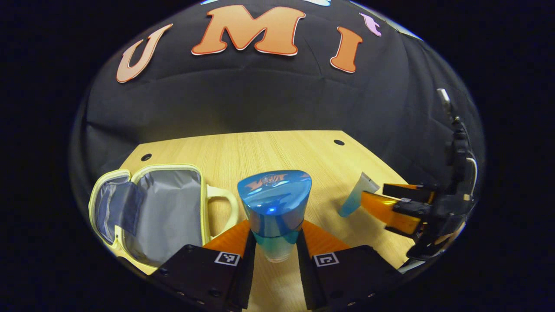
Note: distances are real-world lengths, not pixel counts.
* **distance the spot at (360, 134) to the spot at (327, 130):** 30 cm
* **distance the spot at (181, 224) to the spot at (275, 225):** 26 cm
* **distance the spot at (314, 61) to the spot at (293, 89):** 17 cm
